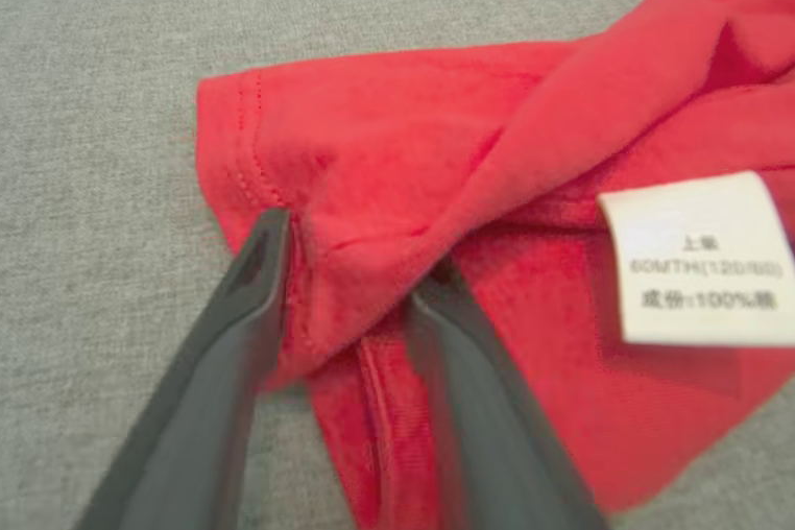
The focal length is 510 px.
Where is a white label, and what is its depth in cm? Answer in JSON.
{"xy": [705, 262], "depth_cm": 7.8}
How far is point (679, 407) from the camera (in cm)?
8.3
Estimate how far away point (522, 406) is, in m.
0.067
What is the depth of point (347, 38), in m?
0.177
